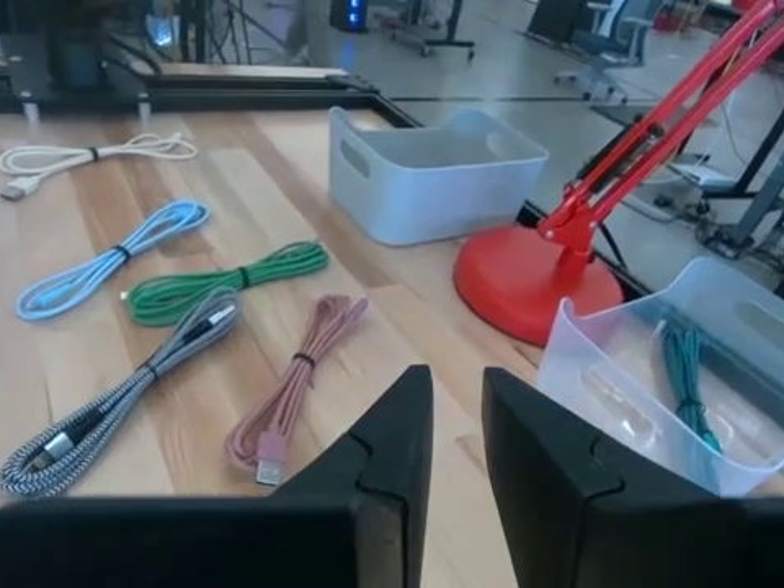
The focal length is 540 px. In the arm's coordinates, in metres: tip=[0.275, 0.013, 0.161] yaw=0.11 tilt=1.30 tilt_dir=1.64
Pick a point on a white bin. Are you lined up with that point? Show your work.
White bin: pixel (433, 182)
Where the gripper would land if lowered straight down: below the image
Error right in the image ≈ 0.029 m
Error up in the image ≈ 0.345 m
Image right, in the arm's axes = (cos(yaw), sin(yaw)) = (cos(0.11), sin(0.11)) = (0.994, 0.110)
Image up, in the arm's axes = (-sin(yaw), cos(yaw)) = (-0.110, 0.994)
Move = error right * image right + error up * image up = 0.029 * (0.994, 0.110) + 0.345 * (-0.110, 0.994) = (-0.009, 0.346) m
Target = tip + move = (0.275, 0.013) + (-0.009, 0.346) = (0.266, 0.359) m
Length of the move = sqrt((-0.009)^2 + 0.346^2) = 0.346 m
Lined up (within 0.02 m)? 0.346 >= 0.02, so no
